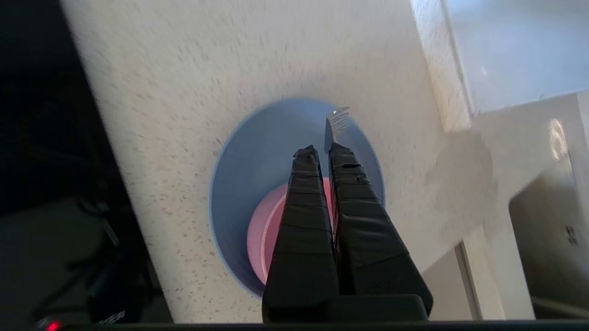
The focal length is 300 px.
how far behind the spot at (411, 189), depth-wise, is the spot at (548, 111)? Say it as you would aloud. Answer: Twenty-eight centimetres.
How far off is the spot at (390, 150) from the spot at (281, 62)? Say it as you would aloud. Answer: Seventeen centimetres.
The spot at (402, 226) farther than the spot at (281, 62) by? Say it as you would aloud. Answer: Seven centimetres.
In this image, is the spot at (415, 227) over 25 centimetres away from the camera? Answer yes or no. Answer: Yes.
